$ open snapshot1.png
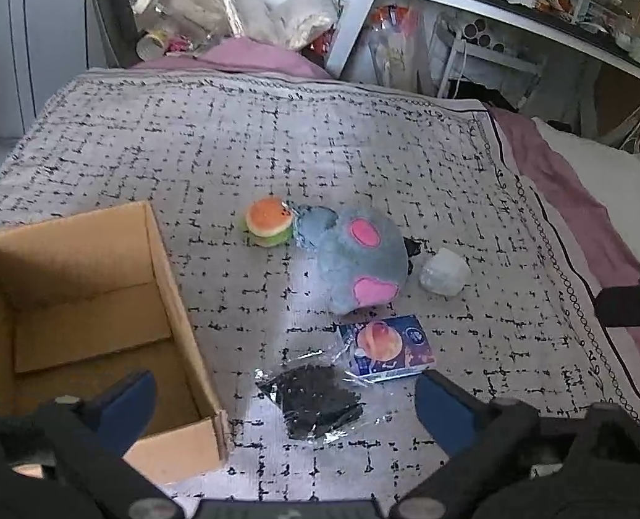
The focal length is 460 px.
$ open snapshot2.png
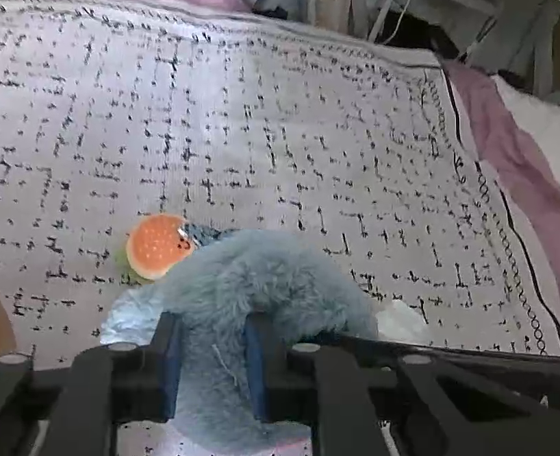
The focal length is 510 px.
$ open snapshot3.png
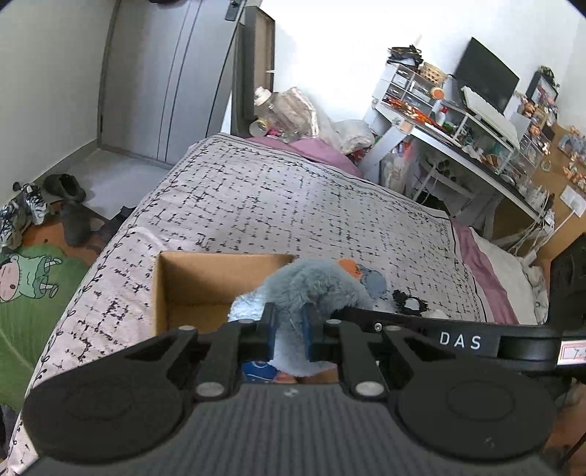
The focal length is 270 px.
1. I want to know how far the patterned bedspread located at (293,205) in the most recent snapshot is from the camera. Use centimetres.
58
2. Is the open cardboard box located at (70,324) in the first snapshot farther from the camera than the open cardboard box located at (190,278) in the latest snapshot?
yes
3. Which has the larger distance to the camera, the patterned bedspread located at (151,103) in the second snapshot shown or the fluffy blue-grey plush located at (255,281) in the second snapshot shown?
patterned bedspread
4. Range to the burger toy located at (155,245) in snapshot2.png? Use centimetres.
35
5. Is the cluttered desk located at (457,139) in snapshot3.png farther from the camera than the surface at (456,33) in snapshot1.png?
no
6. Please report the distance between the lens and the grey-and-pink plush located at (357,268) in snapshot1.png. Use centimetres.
37
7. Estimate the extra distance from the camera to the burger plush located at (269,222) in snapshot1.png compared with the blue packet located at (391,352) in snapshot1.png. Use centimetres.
9
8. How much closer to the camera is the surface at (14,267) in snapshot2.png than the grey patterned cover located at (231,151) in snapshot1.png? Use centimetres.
26
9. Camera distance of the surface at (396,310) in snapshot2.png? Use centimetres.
38
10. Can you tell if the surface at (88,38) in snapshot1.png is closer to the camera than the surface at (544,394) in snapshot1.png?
no
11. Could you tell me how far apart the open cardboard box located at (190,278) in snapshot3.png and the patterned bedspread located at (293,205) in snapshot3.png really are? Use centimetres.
33
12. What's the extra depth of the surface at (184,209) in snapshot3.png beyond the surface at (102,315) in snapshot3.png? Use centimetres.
19
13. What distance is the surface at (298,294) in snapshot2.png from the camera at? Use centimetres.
16
